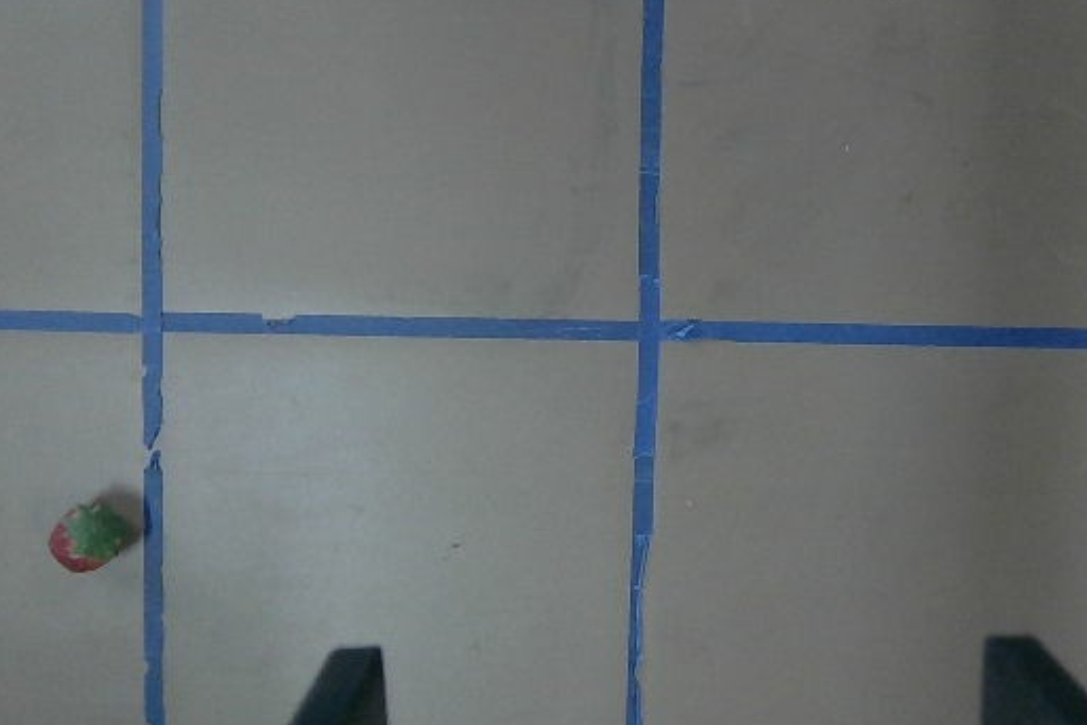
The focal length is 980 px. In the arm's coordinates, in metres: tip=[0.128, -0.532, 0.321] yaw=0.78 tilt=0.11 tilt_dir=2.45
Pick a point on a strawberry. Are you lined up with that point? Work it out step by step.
Strawberry: pixel (89, 535)
Where the gripper would land: (643, 431)
Error right in the picture: about -0.261 m
Error up in the picture: about -0.040 m
Picture right, in the arm's axes = (cos(yaw), sin(yaw)) = (cos(0.78), sin(0.78)) = (0.711, 0.703)
Picture up, in the arm's axes = (-sin(yaw), cos(yaw)) = (-0.703, 0.711)
Move = error right * picture right + error up * picture up = -0.261 * (0.711, 0.703) + (-0.040) * (-0.703, 0.711) = (-0.157, -0.212) m
Target = tip + move = (0.128, -0.532) + (-0.157, -0.212) = (-0.029, -0.744) m
Distance to move = sqrt((-0.157)^2 + (-0.212)^2) = 0.264 m
Lined up (within 0.02 m)? 0.264 >= 0.02, so no
